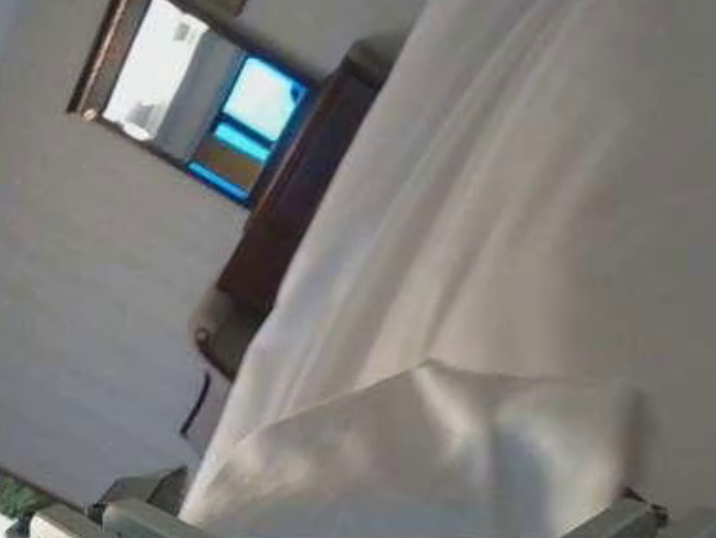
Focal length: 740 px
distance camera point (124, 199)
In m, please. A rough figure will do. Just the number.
3.62
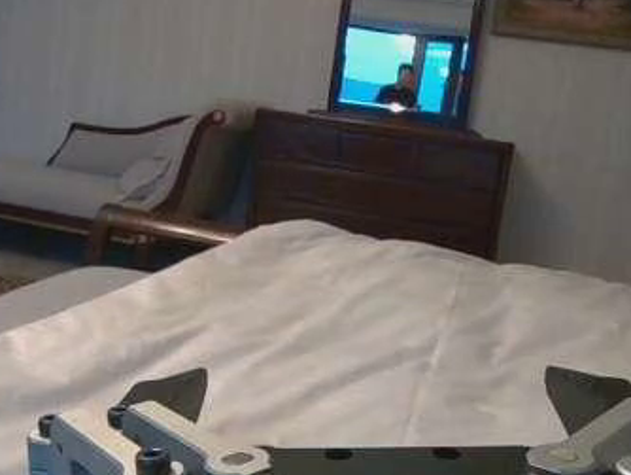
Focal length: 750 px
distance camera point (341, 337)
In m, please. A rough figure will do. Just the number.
1.01
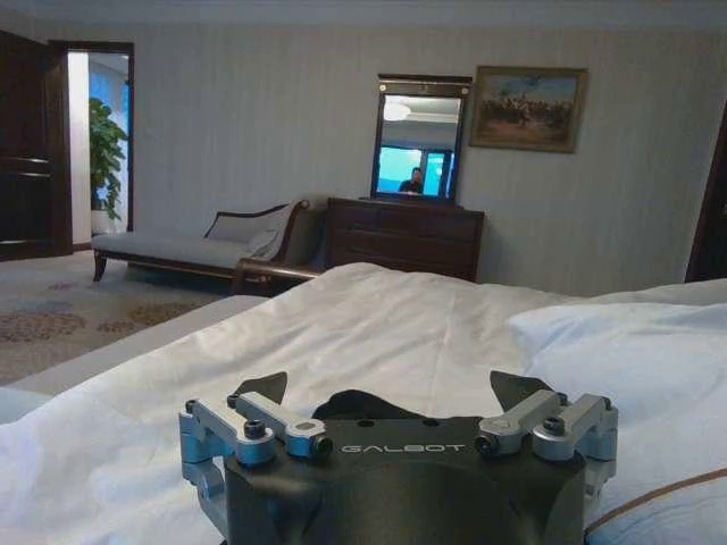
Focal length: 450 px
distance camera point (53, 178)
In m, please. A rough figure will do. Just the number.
4.26
